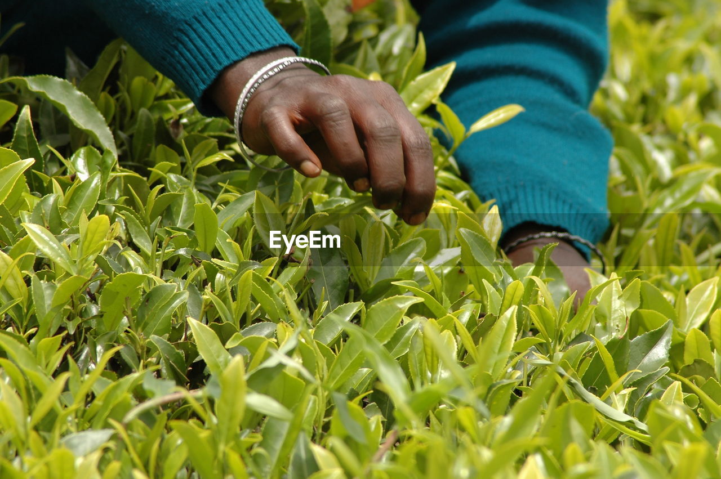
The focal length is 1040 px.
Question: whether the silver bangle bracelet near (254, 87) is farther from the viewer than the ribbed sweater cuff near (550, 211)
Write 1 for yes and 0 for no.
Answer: 0

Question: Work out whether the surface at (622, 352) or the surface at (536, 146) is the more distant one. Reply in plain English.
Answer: Measured from the camera, the farther of the surface at (622, 352) and the surface at (536, 146) is the surface at (536, 146).

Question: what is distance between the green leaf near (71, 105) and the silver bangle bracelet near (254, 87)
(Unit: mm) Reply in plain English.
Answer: The actual distance between the green leaf near (71, 105) and the silver bangle bracelet near (254, 87) is close to 134 millimetres.

